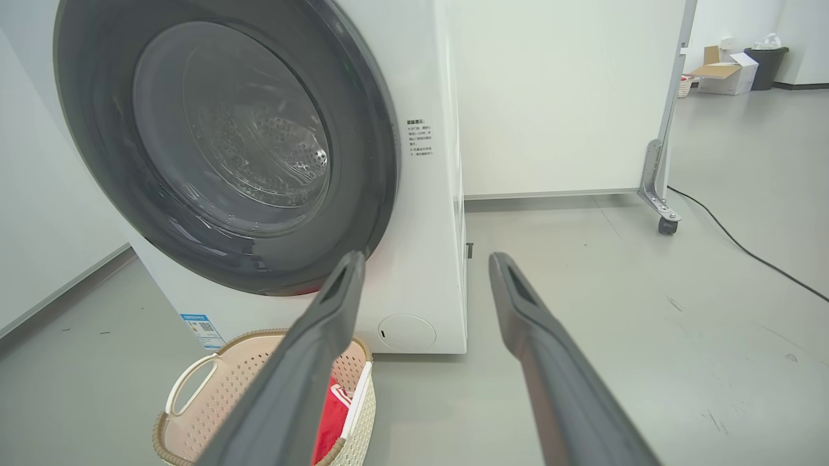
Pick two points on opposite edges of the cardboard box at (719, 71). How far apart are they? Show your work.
Real size ≈ 36.2 cm
Endpoints: (700, 67), (753, 80)
Size in the image = √((753 - 700)² + (80 - 67)²) = 55 px
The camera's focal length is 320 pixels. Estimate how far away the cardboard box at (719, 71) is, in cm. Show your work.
Distance from the camera = focal length · real size / size in the image = 320 · 36.2 / 55 = 210.6 cm
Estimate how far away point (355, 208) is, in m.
0.41
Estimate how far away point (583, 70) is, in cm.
83.4
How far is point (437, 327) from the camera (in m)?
0.56
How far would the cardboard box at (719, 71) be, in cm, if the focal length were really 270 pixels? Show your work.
Distance from the camera = focal length · real size / size in the image = 270 · 36.2 / 55 = 177.7 cm
